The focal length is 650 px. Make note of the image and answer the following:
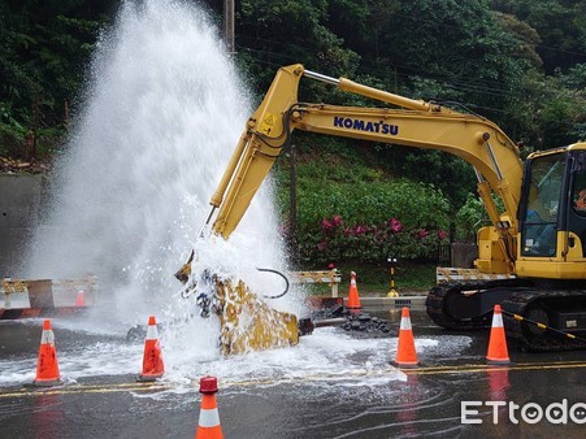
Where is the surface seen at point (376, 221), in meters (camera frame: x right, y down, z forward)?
(2.45, 0.06, 19.00)

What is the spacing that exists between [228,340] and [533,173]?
528 centimetres

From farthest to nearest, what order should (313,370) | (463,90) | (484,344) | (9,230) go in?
1. (463,90)
2. (9,230)
3. (484,344)
4. (313,370)

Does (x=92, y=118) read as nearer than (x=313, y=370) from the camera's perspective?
No

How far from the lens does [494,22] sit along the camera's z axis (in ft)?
106

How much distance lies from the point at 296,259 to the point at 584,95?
26406mm

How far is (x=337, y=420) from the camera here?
5.83 metres

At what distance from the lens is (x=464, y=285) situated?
420 inches

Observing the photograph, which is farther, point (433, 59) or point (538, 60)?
point (538, 60)

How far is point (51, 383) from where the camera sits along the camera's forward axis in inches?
282

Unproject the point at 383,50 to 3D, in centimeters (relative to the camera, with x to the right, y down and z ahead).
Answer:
(453, -844, 3215)

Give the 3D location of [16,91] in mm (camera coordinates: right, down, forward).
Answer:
(-9631, -4456, 22792)

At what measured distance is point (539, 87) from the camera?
3318cm

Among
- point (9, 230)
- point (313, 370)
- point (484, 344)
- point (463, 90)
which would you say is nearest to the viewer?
point (313, 370)

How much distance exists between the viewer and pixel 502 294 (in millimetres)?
10478

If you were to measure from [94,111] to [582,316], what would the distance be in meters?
14.0

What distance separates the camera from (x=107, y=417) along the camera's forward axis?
19.6 ft

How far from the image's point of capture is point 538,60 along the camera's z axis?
43.0 meters

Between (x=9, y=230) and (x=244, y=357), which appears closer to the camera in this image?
(x=244, y=357)

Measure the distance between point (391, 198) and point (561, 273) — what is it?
1093 cm

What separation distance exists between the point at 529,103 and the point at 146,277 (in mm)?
24450

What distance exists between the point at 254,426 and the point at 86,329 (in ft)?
21.7

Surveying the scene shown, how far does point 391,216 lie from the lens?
62.9 feet
